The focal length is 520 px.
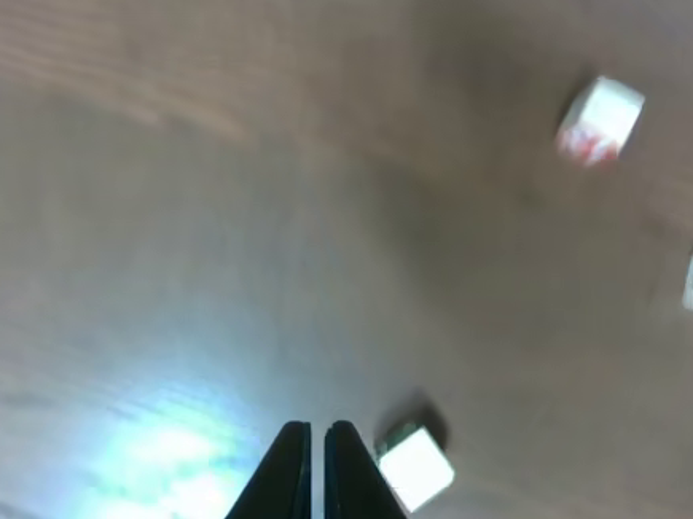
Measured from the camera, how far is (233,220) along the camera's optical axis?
310 mm

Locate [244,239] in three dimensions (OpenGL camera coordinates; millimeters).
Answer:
(-62, 12, -310)

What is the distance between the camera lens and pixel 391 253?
0.315 metres

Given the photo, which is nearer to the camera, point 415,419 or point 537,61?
point 415,419

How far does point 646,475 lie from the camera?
1.024 feet

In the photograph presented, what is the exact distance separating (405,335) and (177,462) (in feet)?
0.502

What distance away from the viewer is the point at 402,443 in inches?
10.82

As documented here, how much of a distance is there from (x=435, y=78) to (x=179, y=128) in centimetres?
16.2

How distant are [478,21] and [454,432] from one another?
255 millimetres

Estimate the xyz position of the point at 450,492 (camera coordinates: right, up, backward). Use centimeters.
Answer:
(6.0, -13.6, -30.3)

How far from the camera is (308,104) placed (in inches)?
12.63

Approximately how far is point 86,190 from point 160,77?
3.29 inches

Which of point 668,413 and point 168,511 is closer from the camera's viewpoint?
point 168,511

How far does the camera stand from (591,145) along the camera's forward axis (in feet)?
1.037

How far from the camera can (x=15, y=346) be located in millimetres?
293

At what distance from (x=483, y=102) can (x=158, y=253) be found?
0.221 meters

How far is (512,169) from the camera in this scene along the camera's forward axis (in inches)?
12.83

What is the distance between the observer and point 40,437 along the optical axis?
0.290 meters

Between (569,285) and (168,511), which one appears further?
(569,285)

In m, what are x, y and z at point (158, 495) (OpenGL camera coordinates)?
(-0.109, -0.137, -0.291)

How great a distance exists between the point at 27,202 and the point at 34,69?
0.085 m
